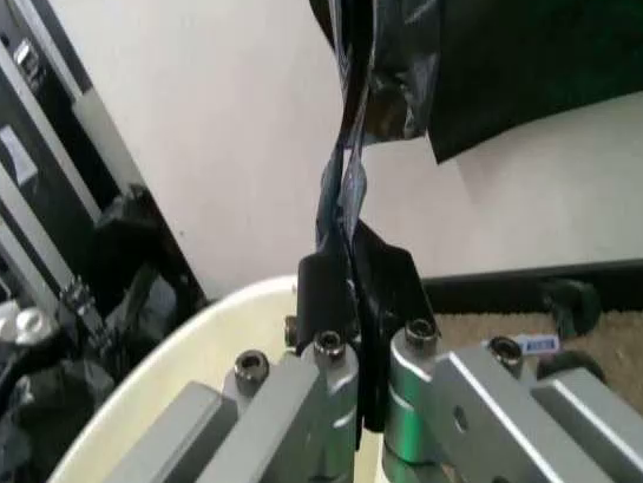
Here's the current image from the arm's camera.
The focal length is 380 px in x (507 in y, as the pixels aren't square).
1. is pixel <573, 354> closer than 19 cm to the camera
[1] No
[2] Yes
[1] No
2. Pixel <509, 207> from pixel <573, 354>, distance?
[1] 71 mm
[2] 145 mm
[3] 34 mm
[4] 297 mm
[2] 145 mm
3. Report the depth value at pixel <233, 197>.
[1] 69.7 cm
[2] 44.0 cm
[1] 69.7 cm
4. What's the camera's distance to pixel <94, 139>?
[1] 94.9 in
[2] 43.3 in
[2] 43.3 in
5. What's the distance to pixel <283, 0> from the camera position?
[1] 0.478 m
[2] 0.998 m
[1] 0.478 m
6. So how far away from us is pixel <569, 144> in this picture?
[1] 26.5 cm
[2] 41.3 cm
[2] 41.3 cm
